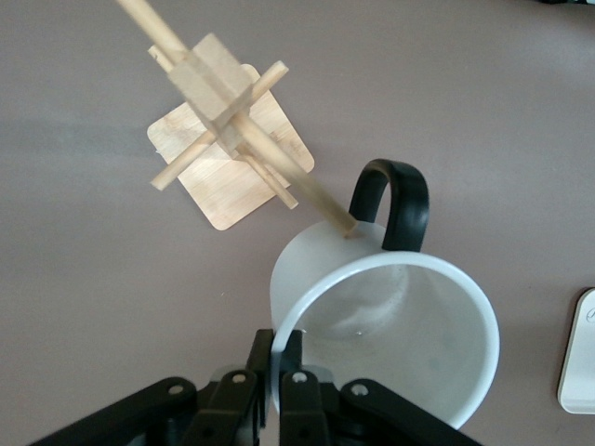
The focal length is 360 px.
Query: Locate a wooden rack with one point. Format: JSON
Result: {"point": [228, 130]}
